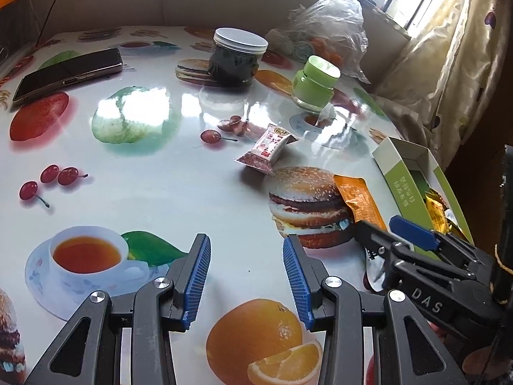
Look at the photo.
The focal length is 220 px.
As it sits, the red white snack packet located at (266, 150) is 1.9 centimetres tall.
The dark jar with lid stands 5.8 centimetres high.
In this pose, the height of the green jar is 6.1 centimetres.
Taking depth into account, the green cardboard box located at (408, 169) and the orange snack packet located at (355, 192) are 17.5 centimetres apart.
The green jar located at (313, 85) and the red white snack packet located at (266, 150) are 13.8 centimetres apart.
